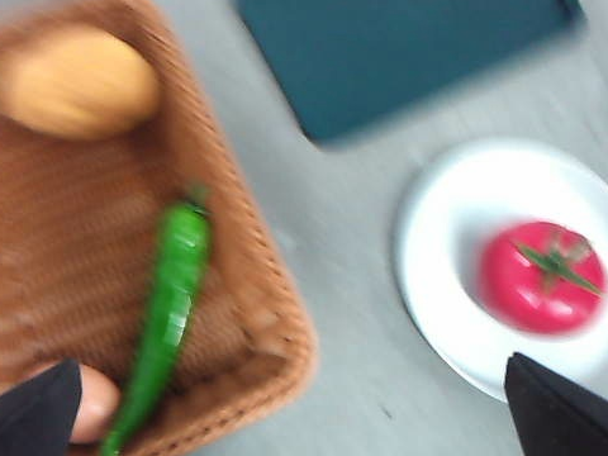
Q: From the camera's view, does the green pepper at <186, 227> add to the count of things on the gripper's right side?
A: no
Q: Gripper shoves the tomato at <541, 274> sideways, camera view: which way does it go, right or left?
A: right
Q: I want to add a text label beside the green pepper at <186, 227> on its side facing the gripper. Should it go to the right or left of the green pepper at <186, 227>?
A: right
